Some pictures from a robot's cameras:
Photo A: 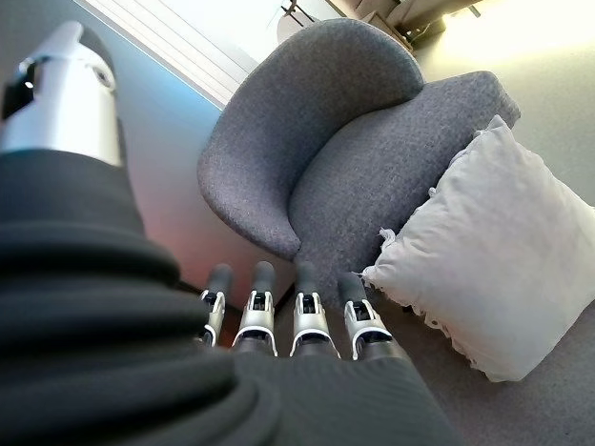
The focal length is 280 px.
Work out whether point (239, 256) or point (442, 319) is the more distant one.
Point (239, 256)
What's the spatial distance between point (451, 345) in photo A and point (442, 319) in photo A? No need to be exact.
Roughly 7 in
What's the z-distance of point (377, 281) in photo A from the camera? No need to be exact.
Roughly 24 in
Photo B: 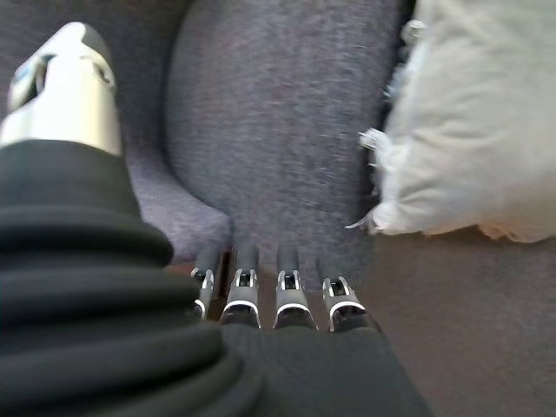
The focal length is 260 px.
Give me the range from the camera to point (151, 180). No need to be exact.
Roughly 20 in
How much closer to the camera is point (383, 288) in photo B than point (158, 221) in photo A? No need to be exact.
21 in
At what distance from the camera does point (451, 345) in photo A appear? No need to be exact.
Roughly 29 in
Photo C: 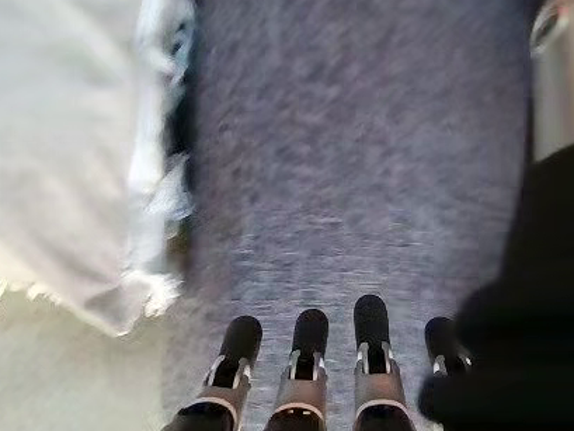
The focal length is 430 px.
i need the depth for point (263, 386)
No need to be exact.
Roughly 10 in
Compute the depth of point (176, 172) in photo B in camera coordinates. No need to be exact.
Roughly 23 in
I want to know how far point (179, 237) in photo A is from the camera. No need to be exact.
Roughly 48 in
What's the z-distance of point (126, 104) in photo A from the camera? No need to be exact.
Roughly 41 in
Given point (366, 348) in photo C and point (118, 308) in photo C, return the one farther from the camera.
Point (118, 308) in photo C
